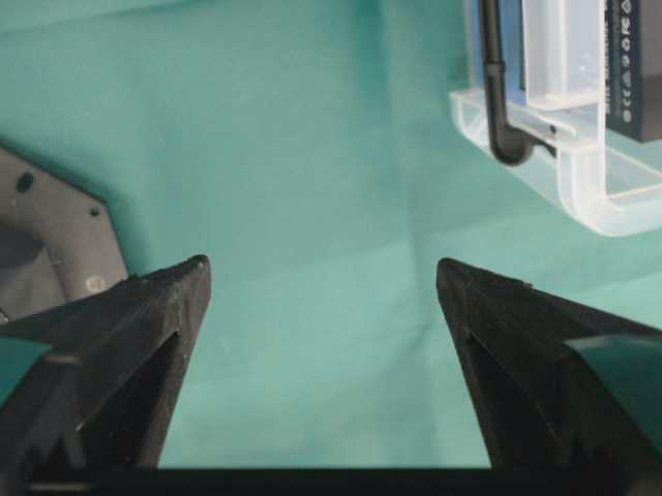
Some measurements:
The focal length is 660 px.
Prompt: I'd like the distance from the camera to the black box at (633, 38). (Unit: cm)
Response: 30.0 centimeters.

